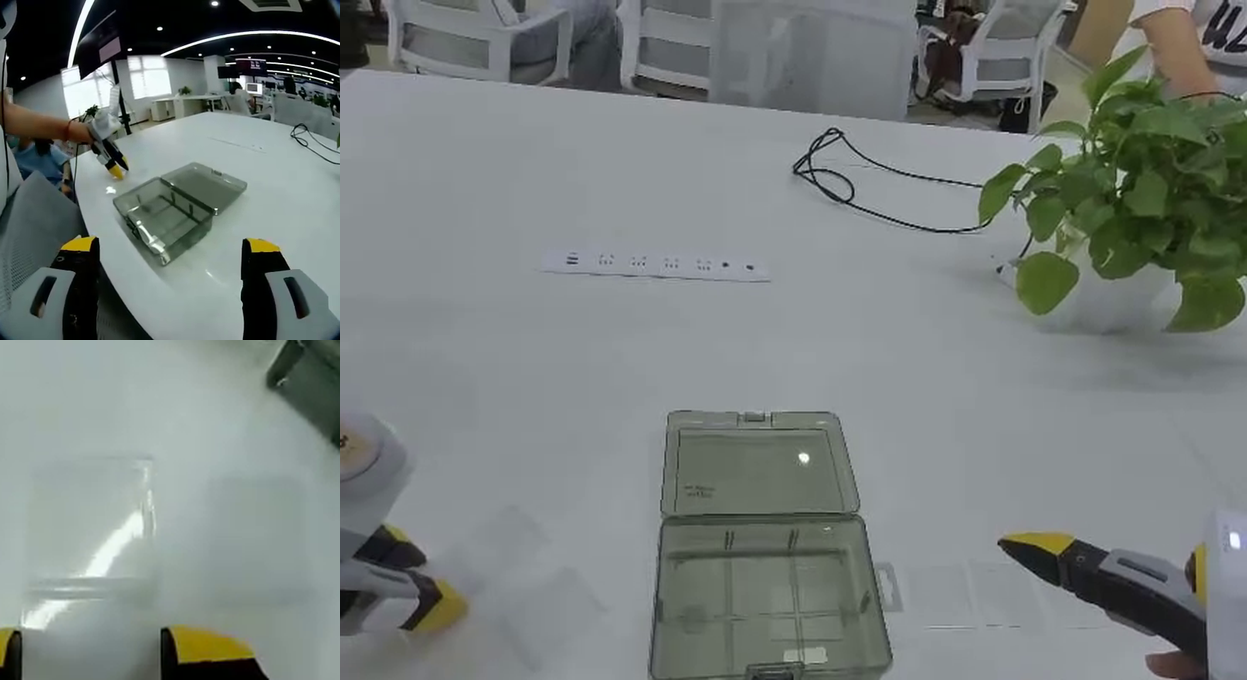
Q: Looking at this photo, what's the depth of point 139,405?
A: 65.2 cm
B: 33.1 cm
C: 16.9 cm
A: C
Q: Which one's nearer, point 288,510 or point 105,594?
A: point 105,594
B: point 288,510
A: A
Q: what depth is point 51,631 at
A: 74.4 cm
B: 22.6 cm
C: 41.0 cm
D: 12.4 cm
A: D
